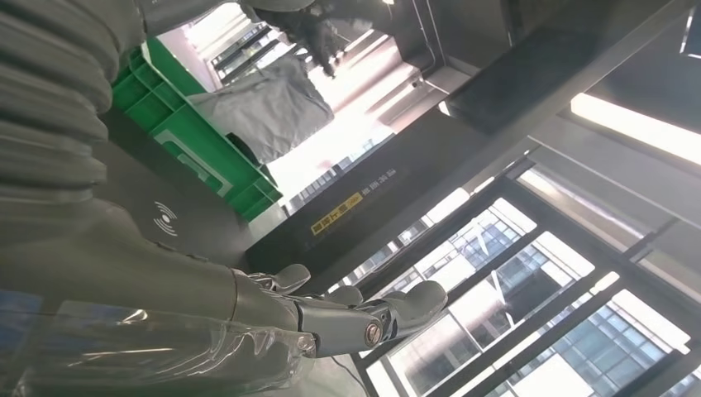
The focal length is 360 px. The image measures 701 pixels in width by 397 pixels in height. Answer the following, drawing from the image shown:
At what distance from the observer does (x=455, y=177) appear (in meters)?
0.493

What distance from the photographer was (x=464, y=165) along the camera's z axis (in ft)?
1.602

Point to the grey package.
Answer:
(265, 102)

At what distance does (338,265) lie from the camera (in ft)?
1.644

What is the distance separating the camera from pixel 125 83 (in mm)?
563
